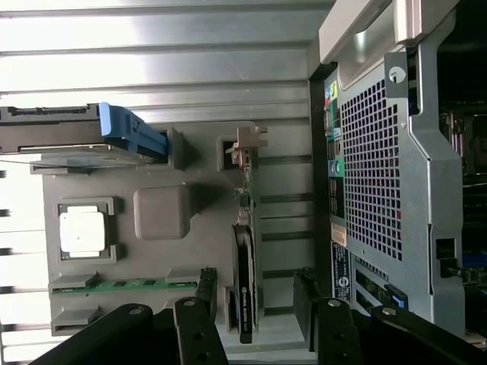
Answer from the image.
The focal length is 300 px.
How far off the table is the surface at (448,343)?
23.3 centimetres.
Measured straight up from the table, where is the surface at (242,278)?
8.2 centimetres.
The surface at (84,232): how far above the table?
2.6 centimetres.
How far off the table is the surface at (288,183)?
0.0 centimetres.
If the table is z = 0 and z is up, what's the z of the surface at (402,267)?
14.3 centimetres.
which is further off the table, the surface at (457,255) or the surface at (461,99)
The surface at (457,255).
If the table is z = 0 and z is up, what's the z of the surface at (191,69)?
0.0 centimetres.
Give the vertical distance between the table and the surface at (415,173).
15.8 centimetres.
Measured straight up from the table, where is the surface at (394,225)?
13.5 centimetres.
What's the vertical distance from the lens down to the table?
31.1 centimetres.
